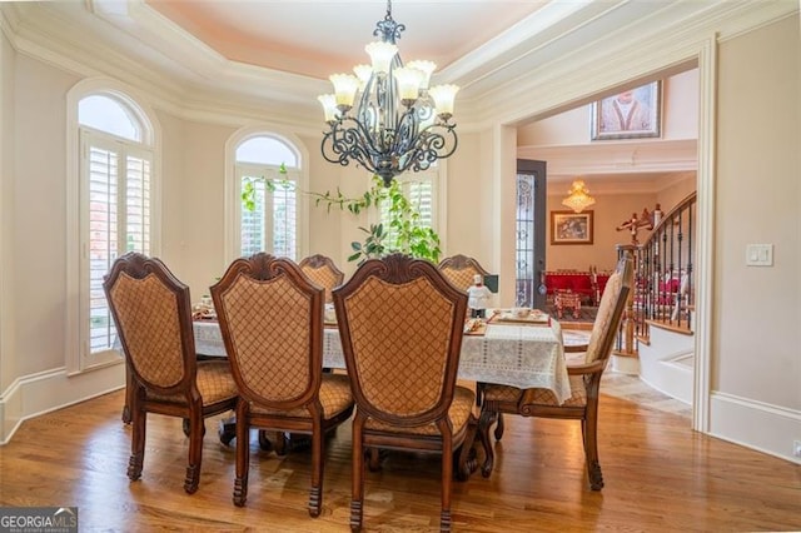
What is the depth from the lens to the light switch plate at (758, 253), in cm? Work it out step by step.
Edges: (745, 255), (773, 255)
True span parallel to the image plane ~ 16.3 cm
Span in the image = 773 - 745 = 28 px
Focal length ~ 450 px
Depth = focal length * true span / span in the image = 450 * 16.3 / 28 = 262.0 cm
